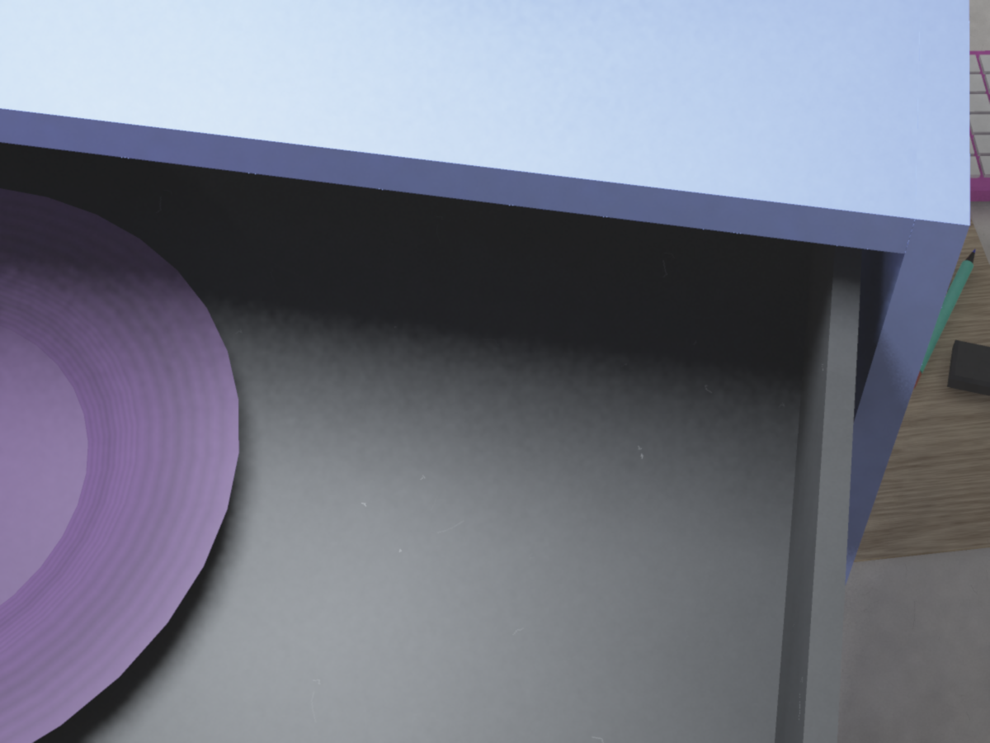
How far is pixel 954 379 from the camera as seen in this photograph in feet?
2.998

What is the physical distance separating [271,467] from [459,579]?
74 millimetres

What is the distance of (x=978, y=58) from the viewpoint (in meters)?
1.070

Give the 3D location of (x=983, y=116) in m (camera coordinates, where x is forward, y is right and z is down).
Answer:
(1.032, 0.322, -0.167)

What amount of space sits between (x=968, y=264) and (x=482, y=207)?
19.57 inches

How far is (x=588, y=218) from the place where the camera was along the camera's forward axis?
1.861 feet

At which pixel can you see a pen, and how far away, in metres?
(948,306), 0.950 metres

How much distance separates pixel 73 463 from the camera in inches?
19.75

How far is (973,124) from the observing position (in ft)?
3.374

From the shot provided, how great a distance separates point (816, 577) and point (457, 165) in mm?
152

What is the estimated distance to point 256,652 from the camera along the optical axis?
0.466 meters

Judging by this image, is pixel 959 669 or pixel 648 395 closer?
pixel 648 395

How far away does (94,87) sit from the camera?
466mm

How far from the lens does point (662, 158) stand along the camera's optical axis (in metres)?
0.446

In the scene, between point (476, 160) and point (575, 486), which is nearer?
point (476, 160)

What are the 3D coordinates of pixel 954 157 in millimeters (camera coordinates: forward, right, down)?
(444, 130, -61)

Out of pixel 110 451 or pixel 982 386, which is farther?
pixel 982 386

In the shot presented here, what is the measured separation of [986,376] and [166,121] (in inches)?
23.58
